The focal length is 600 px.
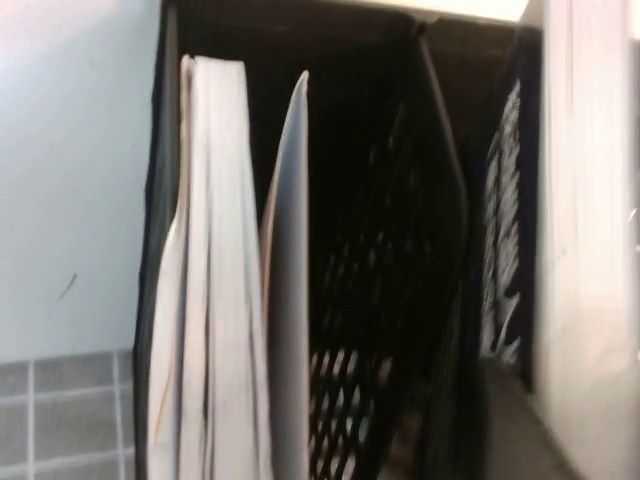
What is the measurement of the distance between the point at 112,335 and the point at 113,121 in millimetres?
199

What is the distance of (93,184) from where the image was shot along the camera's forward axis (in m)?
0.30

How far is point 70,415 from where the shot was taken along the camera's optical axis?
1.334ft

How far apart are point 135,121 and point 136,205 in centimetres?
6.0

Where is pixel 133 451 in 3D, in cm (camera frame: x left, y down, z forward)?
(12.2, 13.6, 40.6)

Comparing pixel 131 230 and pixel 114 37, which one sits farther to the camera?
pixel 131 230

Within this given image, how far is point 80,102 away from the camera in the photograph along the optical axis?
0.26m

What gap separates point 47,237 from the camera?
0.32m

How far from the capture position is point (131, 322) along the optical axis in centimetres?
41.4

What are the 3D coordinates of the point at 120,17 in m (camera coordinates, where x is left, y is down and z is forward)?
(0.074, -0.087, 0.230)

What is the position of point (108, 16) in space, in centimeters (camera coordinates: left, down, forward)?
(7.8, -8.7, 22.9)

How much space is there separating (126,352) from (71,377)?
40 millimetres

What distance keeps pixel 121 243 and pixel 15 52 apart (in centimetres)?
13.4

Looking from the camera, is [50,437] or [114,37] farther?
[50,437]

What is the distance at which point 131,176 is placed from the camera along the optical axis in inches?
11.89

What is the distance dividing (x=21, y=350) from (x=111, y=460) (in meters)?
0.09

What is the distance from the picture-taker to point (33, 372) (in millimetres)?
415

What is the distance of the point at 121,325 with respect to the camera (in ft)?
1.36

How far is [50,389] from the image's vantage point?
0.41m

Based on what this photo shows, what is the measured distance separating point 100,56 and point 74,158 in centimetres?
6.0
